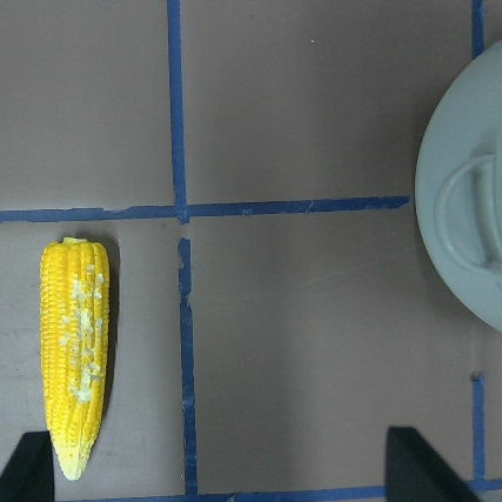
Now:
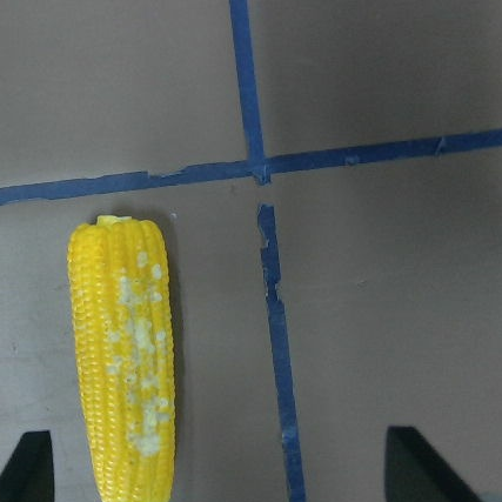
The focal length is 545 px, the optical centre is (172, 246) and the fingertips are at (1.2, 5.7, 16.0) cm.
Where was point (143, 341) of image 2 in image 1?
[86, 325]
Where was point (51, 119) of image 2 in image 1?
[38, 166]
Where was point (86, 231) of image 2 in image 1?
[54, 247]
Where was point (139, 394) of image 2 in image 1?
[79, 360]
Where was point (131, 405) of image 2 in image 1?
[73, 367]
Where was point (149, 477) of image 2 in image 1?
[82, 418]
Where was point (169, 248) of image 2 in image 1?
[112, 263]
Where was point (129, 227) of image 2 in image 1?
[84, 247]
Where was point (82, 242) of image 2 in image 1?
[51, 255]
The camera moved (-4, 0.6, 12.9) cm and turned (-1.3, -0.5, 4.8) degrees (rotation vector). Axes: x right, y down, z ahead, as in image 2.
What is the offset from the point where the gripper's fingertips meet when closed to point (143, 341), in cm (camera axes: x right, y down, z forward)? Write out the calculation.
Match in image 1: (86, 325)
Lens distortion: small
With the camera's turn undone = (86, 325) rotated by (1.3, 0.5, -4.8) degrees = (97, 319)
Shift in x = 97 - 143 = -46 px
Pixels from centre = 97 - 172 = -75 px
Depth = (focal length · move right - pixels from centre · move ahead) / shift = (545 · (-4) - (-75) · 12.9) / (-46) = (-2180 - (-967.5)) / (-46) = -1212.5 / (-46) = 26.4 cm
Right of the camera = (x - centre x) · depth / focal length = (143 - 172) · 26.4 / 545 = -1.4 cm
Down from the camera = (y - centre y) · depth / focal length = (341 - 246) · 26.4 / 545 = 4.6 cm
From the fingertips = (right, down, depth) - fingertips = (-1.4, 4.6, 26.4) - (1.2, 5.7, 16.0) = (-2.6, -1.1, 10.4) cm
If I closed now, would that point be between the fingertips? no
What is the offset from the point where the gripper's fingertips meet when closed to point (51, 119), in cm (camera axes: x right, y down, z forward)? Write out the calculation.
Match in image 1: (38, 166)
Lens distortion: small
With the camera's turn undone = (38, 166) rotated by (1.3, 0.5, -4.8) degrees = (36, 165)
Shift in y = 165 - 119 = 46 px
Pixels from centre = 165 - 246 = -81 px
Depth = (focal length · move down - pixels from centre · move ahead) / shift = (545 · 0.6 - (-81) · 12.9) / 46 = (327 - (-1044.9)) / 46 = 1371.9 / 46 = 29.8 cm
Right of the camera = (x - centre x) · depth / focal length = (51 - 172) · 29.8 / 545 = -6.6 cm
Down from the camera = (y - centre y) · depth / focal length = (119 - 246) · 29.8 / 545 = -6.9 cm
From the fingertips = (right, down, depth) - fingertips = (-6.6, -6.9, 29.8) - (1.2, 5.7, 16.0) = (-7.8, -12.6, 13.8) cm
If I closed now, would that point be between the fingertips? no
